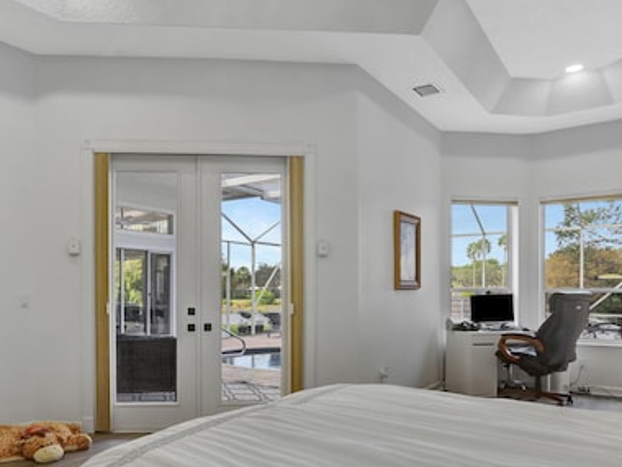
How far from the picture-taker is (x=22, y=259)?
12.6ft

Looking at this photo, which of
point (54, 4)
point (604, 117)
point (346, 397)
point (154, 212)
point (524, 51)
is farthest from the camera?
point (604, 117)

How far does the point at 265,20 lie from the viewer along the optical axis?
3.84 metres

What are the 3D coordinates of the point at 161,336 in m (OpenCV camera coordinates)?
(-1.17, 0.81, 4.13)

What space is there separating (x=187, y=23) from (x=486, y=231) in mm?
4247

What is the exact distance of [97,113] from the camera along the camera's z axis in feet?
13.3

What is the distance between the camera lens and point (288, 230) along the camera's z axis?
443 cm

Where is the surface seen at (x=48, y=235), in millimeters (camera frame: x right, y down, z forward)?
(-1984, 8, 3918)

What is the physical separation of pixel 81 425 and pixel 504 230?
500cm

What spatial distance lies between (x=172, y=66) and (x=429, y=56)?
196 centimetres

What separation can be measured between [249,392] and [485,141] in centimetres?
402

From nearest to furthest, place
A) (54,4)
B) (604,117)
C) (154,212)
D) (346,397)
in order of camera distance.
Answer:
(346,397) → (54,4) → (154,212) → (604,117)

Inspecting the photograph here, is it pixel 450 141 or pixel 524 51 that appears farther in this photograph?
pixel 450 141

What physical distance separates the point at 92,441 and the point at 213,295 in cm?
139

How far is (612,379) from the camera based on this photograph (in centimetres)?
614

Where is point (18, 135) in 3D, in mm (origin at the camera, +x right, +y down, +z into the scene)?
(-2203, -747, 3922)

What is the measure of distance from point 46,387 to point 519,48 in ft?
15.4

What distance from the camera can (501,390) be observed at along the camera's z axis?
19.3 feet

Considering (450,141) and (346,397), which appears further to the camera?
(450,141)

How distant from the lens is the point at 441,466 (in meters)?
1.37

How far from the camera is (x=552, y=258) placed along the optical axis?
6558 mm

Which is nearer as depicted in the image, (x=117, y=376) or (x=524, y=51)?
(x=117, y=376)

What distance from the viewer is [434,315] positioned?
593 cm
